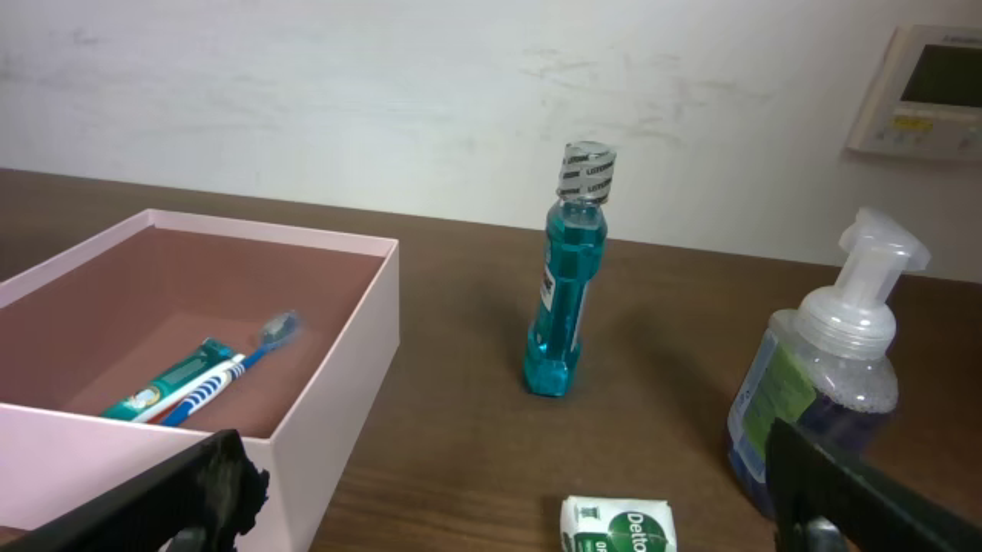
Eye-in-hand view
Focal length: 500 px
**Question:** If you had to move the soap bar by hand to line it up with the gripper, which sideways direction in the image would you move it?
**Answer:** left

**Question:** Up or down in the image: which way must the soap bar move to reach the blue bottle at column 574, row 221?
**Answer:** up

**Question:** In this view, are the fingertips located to the left of the blue bottle? Write 1 for yes and 0 for no.
**Answer:** 1

**Question:** Is 7 inches of forward travel enough to carry the fingertips beyond the point where they line up with the soap bar? Write 1 for yes and 0 for no.
**Answer:** 1

